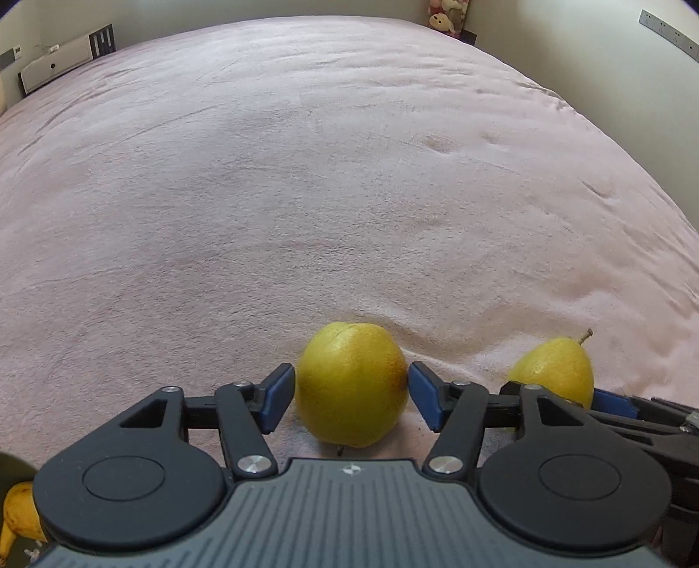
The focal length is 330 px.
Going straight from the point at x=216, y=88 to the stemless pear seen at x=351, y=386 covers 0.54 m.
Relative to the camera, the pink blanket seen at x=332, y=183 sits at a depth of 0.30 m.
Seen from the camera, the point at x=297, y=394 lies at a depth of 0.15 m.
In the real scene, the pink blanket seen at x=332, y=183 and the point at x=126, y=80 are separated by 0.70 m, point to point.
The estimated distance from the point at x=297, y=394 to the point at x=78, y=255 is 0.26 m.
Of the two, the point at x=78, y=255 and the stemless pear seen at x=351, y=386, the one nearest the camera is the stemless pear seen at x=351, y=386.
Of the two, the point at x=157, y=397 and the point at x=126, y=80, the farther is the point at x=126, y=80.
From the point at x=585, y=450 to the point at x=578, y=210 it is 0.39 m.
